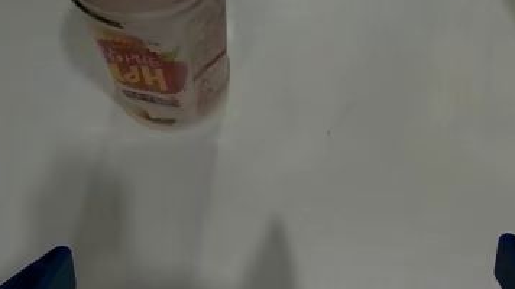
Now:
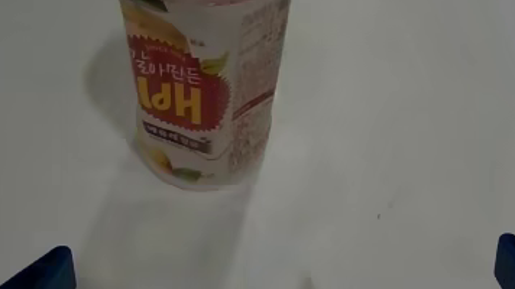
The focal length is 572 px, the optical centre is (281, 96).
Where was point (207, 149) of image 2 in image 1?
[177, 104]
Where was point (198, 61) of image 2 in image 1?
[156, 53]
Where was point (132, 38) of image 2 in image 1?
[99, 40]
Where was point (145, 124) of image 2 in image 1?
[122, 90]
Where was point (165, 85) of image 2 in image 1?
[133, 68]
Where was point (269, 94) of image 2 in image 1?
[222, 54]
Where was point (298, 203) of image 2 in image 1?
[260, 128]
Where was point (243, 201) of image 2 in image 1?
[215, 133]
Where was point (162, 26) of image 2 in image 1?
[122, 35]
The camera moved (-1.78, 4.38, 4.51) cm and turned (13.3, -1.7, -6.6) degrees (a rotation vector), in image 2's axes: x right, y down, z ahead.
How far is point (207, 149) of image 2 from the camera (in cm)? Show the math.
Match in image 1: (177, 104)
Lens distortion: small
Without the rotation = (177, 104) rotated by (-13.3, 1.7, 6.6) degrees = (184, 227)
Disparity in y = 227 − 149 = 78 px
Pixels from centre = 227 − 96 = 131 px
Depth = (focal length × move down − pixels from centre × move ahead) / disparity = (572 × 4.38 − 131 × 4.51) / 78 = (2505.36 − 590.81) / 78 = 1914.55 / 78 = 24.5 cm
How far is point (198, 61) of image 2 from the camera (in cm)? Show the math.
Match in image 1: (156, 53)
Lens distortion: small
Without the rotation = (156, 53) rotated by (-13.3, 1.7, 6.6) degrees = (171, 173)
Disparity in y = 173 − 61 = 112 px
Pixels from centre = 173 − 96 = 77 px
Depth = (focal length × move down − pixels from centre × move ahead) / disparity = (572 × 4.38 − 77 × 4.51) / 112 = (2505.36 − 347.27) / 112 = 2158.09 / 112 = 19.3 cm
